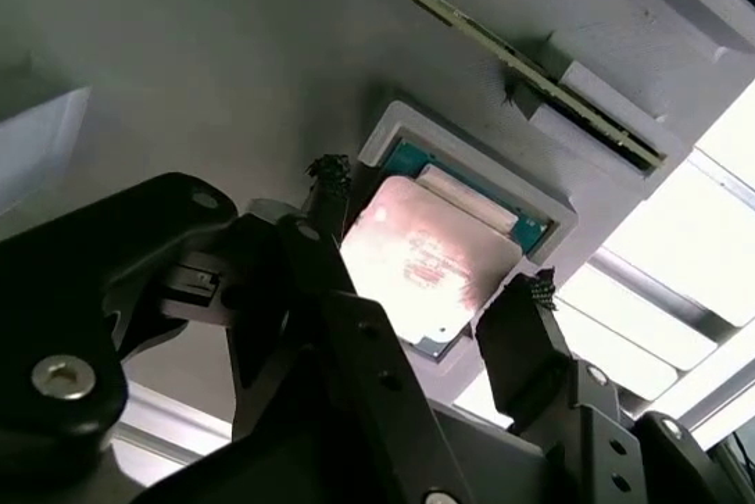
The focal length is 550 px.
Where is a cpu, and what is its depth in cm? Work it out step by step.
Position in the image: (422, 258)
Opposite edges: (358, 217), (481, 306)
Size in pixels = √((481 − 358)² + (306 − 217)²) = 152 px
Real size ≈ 4.2 cm
Distance = focal length × real size / size in pixels = 550 × 4.2 / 152 = 15.2 cm
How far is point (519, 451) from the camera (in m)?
0.088
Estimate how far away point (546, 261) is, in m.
0.162
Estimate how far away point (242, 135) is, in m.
0.146
